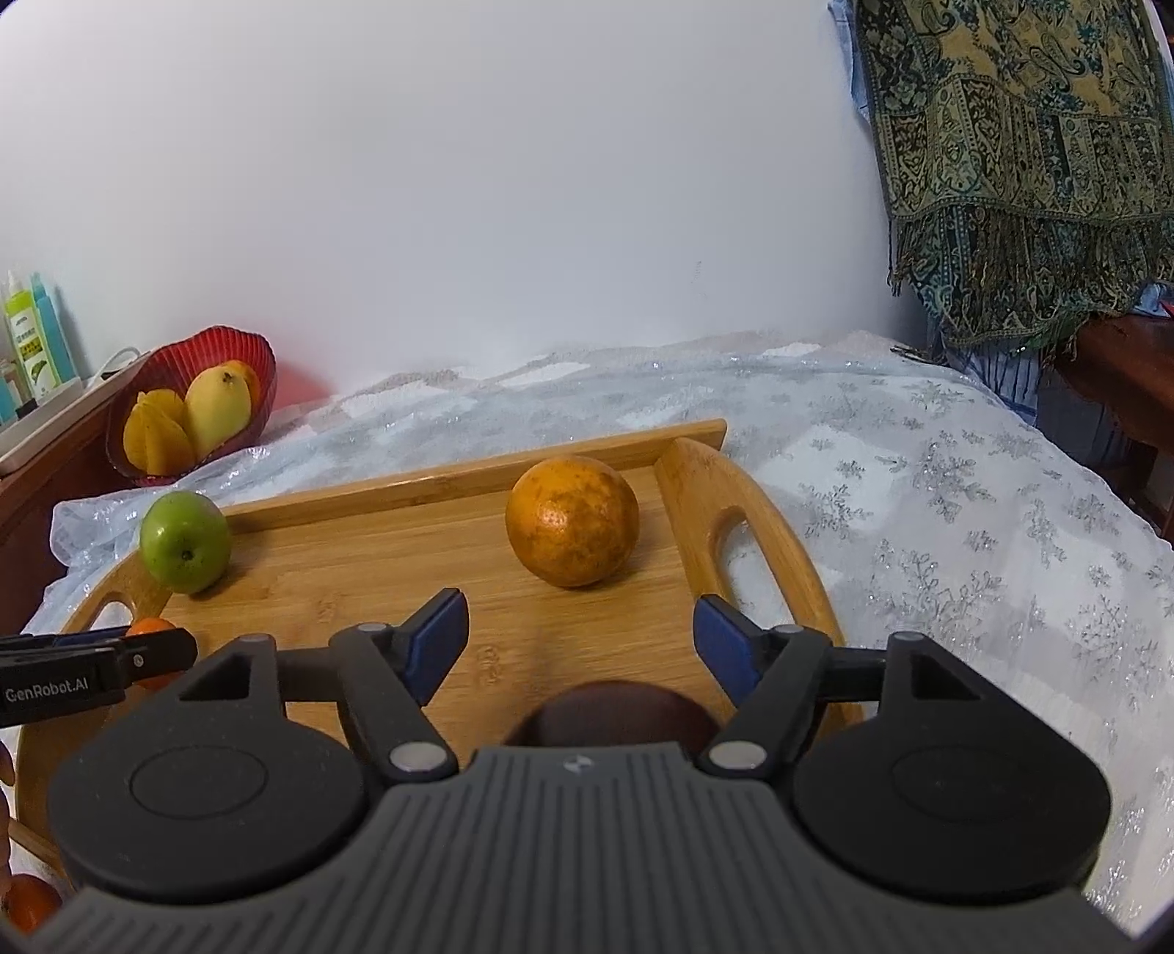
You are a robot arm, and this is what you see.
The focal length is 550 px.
Operator: Tapping the orange at 572,514 on its right side as the camera sees it: will that move the orange at 572,514 away from the apple?
Robot: No
Operator: Measuring how far the apple is from the orange at 572,514, with the tape's end hooked on the orange at 572,514, which way does the tape run across the photo: right or left?
Robot: Left
Operator: When adding a border on one side to centre the tray at 320,561, which side is left without a border, left or right?
Robot: Right
